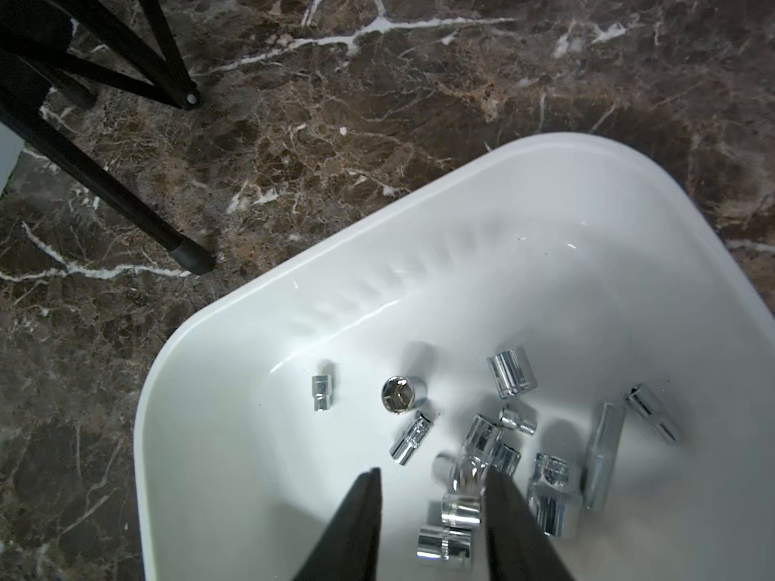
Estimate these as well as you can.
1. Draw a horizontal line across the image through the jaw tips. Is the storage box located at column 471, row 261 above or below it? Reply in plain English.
In the image, the storage box located at column 471, row 261 is above the jaw tips.
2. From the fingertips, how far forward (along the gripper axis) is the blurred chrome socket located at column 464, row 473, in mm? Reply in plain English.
Along the gripper's pointing direction, the blurred chrome socket located at column 464, row 473 lies ahead of the fingertips by 51 mm.
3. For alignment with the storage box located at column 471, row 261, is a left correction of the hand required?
No.
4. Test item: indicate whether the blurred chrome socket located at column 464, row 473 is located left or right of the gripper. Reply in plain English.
Horizontally, the blurred chrome socket located at column 464, row 473 is offset from the gripper to the right.
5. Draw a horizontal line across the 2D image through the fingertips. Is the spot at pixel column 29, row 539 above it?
No.
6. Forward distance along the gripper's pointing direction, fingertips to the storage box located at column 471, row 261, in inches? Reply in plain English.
The approach-axis offset between the TCP and the storage box located at column 471, row 261 is 4.4 in.
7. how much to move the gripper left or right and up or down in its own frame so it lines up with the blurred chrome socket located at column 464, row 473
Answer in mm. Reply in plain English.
To center the blurred chrome socket located at column 464, row 473 on the tool axis, the gripper moves 18 mm to the right and 64 mm down.
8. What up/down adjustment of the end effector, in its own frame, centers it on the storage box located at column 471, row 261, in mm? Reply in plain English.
The up/down move of the end effector in its own frame that lines it up with the storage box located at column 471, row 261 is 22 mm up.
